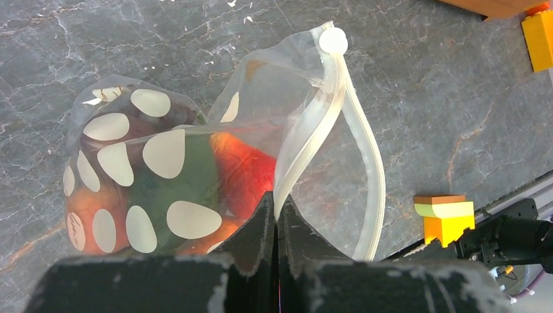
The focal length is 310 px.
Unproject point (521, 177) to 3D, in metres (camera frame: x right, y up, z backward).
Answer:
(0.426, -0.036, -0.533)

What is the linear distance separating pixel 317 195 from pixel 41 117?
0.941ft

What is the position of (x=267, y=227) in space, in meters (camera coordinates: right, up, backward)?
(-0.003, -0.023, -0.099)

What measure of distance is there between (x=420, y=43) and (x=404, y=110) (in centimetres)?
11.2

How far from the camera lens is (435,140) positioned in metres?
0.459

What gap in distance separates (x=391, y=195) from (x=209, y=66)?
0.929 feet

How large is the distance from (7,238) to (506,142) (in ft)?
2.221

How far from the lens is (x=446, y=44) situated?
0.486 metres

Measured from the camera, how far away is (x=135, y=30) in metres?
0.315

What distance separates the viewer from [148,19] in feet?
1.051

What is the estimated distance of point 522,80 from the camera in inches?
21.96

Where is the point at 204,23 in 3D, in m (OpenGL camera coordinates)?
(-0.078, 0.145, -0.342)

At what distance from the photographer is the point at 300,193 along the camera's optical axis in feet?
1.208

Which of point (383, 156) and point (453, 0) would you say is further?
point (453, 0)

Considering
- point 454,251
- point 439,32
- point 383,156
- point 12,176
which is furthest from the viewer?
point 439,32

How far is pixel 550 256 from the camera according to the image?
38.6 cm

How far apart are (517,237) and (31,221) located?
0.588m

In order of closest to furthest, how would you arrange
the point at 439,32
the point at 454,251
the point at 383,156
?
1. the point at 383,156
2. the point at 454,251
3. the point at 439,32

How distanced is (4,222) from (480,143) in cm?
61.1

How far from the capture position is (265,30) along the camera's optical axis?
36.9 cm

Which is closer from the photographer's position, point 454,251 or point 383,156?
point 383,156

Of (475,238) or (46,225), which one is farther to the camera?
(475,238)

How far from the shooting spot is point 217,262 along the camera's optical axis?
3.4 cm
